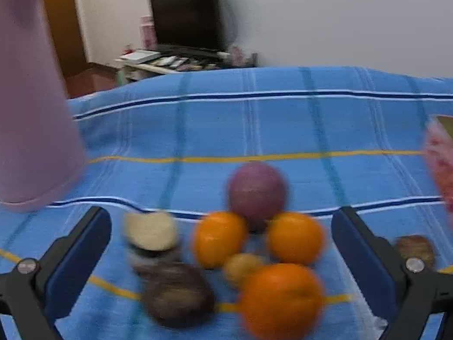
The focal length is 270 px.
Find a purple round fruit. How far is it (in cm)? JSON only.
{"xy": [258, 192], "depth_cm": 17.6}
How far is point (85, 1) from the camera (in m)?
3.314
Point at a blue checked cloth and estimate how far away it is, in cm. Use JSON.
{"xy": [342, 132], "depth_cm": 28.0}
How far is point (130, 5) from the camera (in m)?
2.477
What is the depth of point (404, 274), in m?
0.058
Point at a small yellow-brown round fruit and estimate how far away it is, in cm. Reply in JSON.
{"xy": [241, 266], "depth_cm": 15.0}
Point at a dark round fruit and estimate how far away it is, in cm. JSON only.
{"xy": [178, 298], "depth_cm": 12.7}
